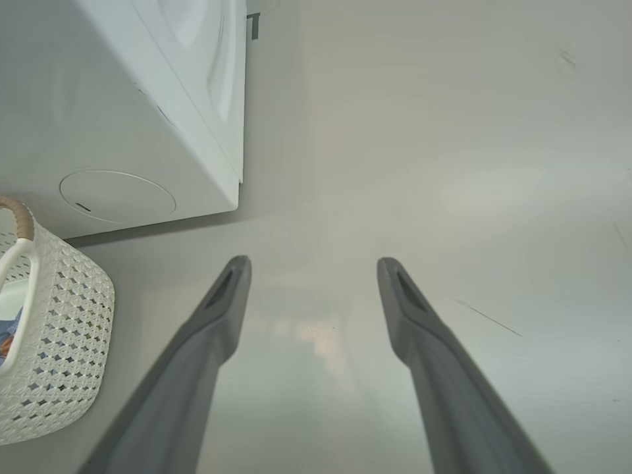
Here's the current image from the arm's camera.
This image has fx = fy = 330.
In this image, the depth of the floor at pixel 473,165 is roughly 42.3 cm.
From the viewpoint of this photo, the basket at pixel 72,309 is 30.2 cm away.
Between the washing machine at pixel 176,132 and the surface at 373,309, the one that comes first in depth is the washing machine at pixel 176,132.
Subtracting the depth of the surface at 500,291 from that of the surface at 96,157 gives -5.1 cm.
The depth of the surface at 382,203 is 41.5 cm.
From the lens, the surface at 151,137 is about 28.1 cm away.
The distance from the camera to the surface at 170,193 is 35.3 cm.
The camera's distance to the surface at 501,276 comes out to 35.0 cm.
